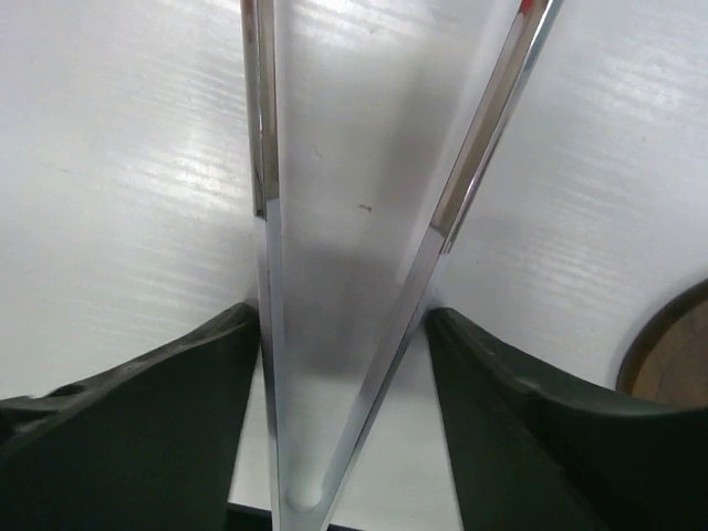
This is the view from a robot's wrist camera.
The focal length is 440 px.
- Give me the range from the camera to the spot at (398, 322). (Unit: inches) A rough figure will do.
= 6
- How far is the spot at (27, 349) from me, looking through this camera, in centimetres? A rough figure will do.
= 16
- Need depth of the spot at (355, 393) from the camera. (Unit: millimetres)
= 164
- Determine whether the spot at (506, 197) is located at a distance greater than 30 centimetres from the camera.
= no
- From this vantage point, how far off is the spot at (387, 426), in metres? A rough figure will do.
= 0.17
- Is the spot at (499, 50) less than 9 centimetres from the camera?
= no
